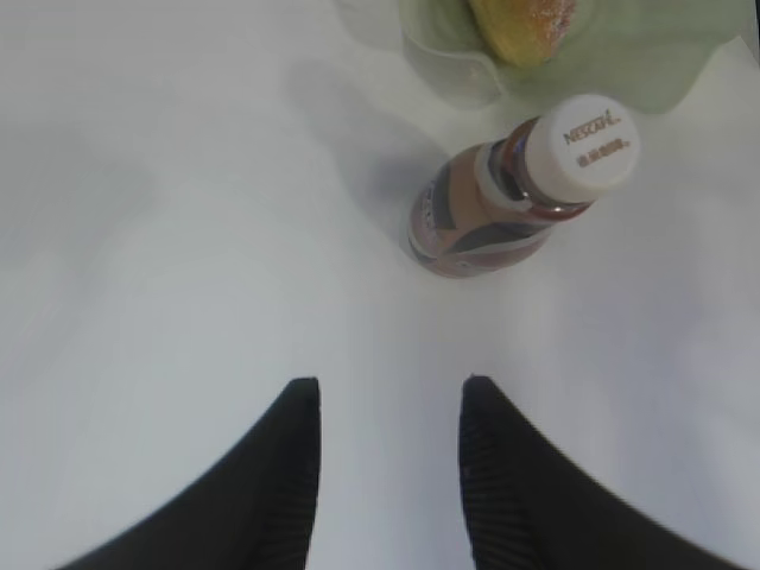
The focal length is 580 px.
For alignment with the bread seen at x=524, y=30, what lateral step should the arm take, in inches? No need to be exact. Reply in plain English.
In the left-right direction, the bread seen at x=524, y=30 is displaced from the claw by 3 in right.
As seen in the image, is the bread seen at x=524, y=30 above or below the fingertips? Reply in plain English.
In the image, the bread seen at x=524, y=30 is above the fingertips.
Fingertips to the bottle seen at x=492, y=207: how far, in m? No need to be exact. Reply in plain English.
Right now, the bottle seen at x=492, y=207 is 0.13 m from the gripper tips.
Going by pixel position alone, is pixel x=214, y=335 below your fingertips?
No.
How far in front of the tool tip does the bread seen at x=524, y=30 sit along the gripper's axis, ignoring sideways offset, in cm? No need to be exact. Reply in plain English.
Ignoring sideways offset, the bread seen at x=524, y=30 is ahead of the fingertips along the gripper's axis by 24 cm.
